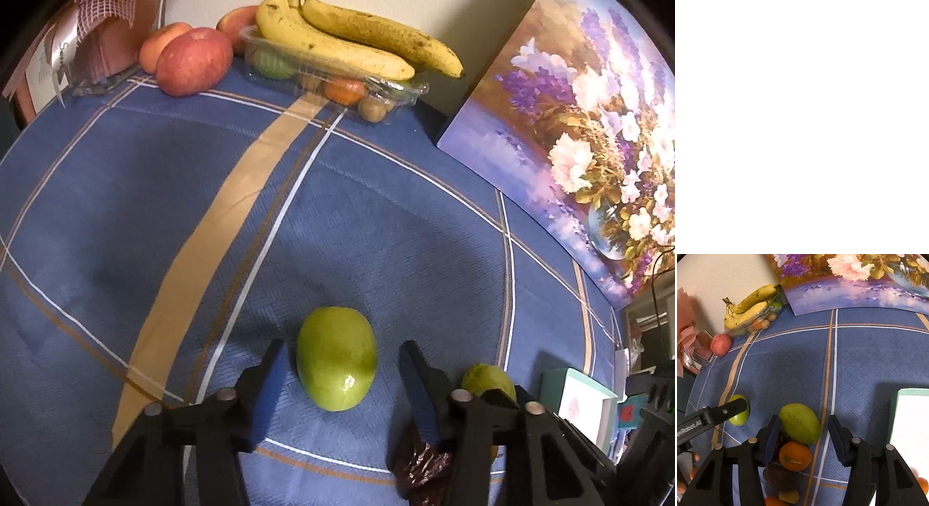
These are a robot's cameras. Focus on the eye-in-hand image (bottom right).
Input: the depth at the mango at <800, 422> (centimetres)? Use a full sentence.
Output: Looking through the camera, the mango at <800, 422> is about 11.0 cm away.
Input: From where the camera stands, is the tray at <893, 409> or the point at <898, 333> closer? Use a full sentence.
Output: Comparing the tray at <893, 409> with the point at <898, 333>, the nearer to the camera is the tray at <893, 409>.
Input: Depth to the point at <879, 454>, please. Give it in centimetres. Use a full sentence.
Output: The distance between the lens and the point at <879, 454> is 5.8 cm.
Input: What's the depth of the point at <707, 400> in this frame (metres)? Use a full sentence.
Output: The point at <707, 400> has a depth from the camera of 0.270 m.
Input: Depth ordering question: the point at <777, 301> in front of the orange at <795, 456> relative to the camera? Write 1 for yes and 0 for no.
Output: 0
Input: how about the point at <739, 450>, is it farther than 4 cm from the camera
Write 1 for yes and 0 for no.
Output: 1
